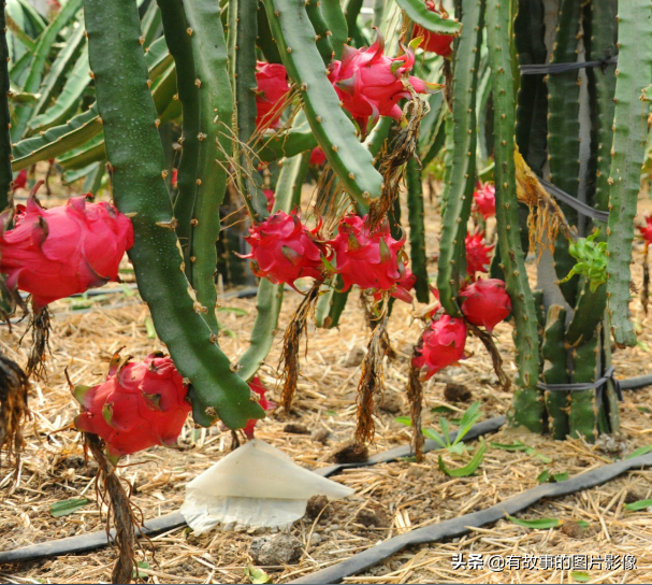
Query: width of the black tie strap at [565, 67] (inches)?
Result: 0.5 inches.
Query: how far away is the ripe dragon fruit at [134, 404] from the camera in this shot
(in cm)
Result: 104.2 centimetres.
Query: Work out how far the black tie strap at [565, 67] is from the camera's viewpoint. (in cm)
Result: 146.2 centimetres.
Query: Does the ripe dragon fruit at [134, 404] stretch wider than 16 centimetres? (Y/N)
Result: N.
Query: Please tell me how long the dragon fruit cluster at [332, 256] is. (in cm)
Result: 18.0 centimetres.
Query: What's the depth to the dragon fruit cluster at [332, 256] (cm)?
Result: 112.4 centimetres.
